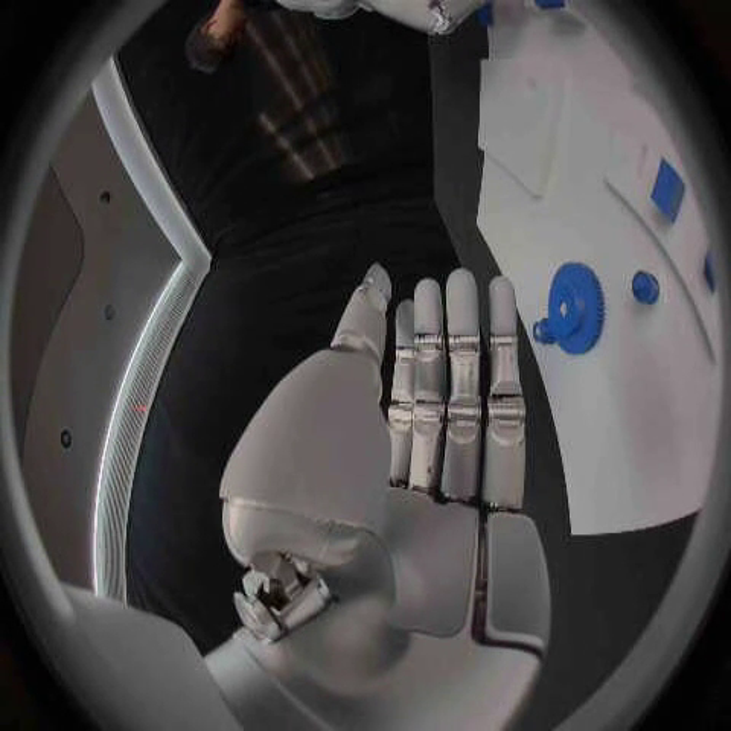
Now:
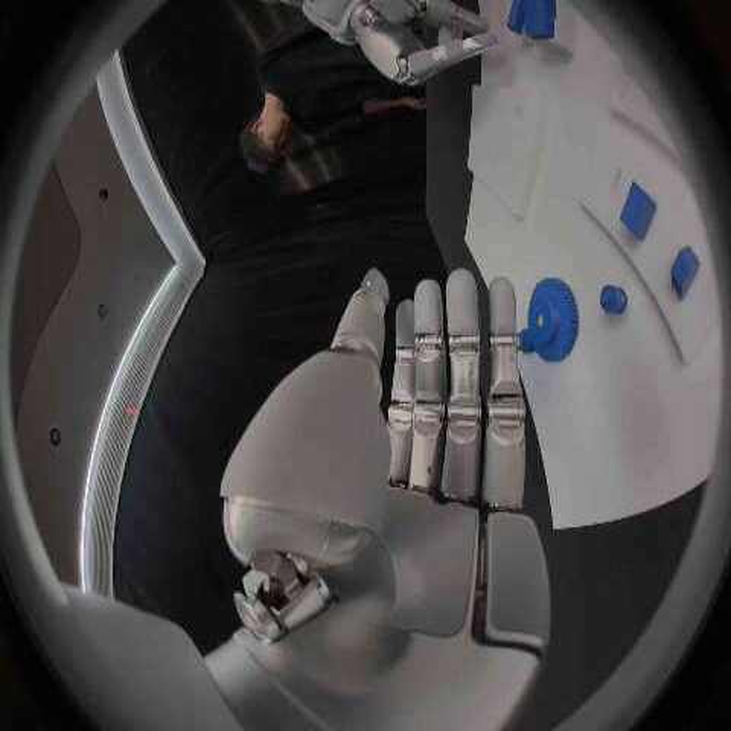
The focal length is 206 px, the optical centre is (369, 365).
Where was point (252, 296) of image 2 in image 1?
[258, 289]
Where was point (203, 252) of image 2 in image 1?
[208, 247]
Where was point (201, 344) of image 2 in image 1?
[209, 340]
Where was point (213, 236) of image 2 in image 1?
[218, 232]
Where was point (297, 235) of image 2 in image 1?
[303, 225]
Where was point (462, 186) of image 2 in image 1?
[473, 164]
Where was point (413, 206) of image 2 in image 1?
[420, 191]
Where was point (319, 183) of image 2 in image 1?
[322, 171]
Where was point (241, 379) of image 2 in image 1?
[249, 374]
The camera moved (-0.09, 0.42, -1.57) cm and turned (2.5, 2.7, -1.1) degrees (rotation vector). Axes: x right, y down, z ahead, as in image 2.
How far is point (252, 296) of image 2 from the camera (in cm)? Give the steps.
Same point in image 1: (258, 289)
Lens distortion: too large to triangulate
Depth by eye ≈ 100.9 cm
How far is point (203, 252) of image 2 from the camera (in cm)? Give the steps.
Same point in image 1: (208, 247)
Lens distortion: too large to triangulate
Depth by eye ≈ 120.4 cm
